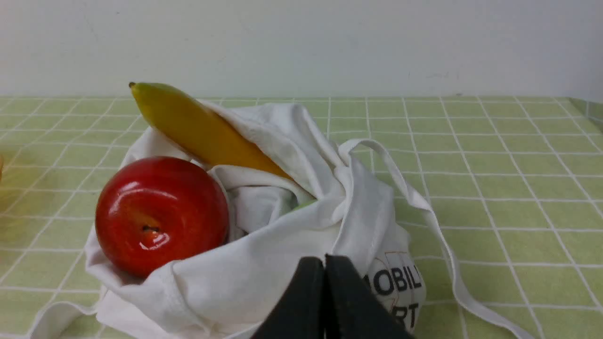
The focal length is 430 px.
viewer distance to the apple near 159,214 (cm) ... 24.6
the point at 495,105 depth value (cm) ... 51.9
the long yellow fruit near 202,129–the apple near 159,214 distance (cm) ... 7.1
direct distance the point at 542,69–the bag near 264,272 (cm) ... 45.7
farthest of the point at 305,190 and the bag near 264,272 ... point at 305,190
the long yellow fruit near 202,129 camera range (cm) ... 29.0
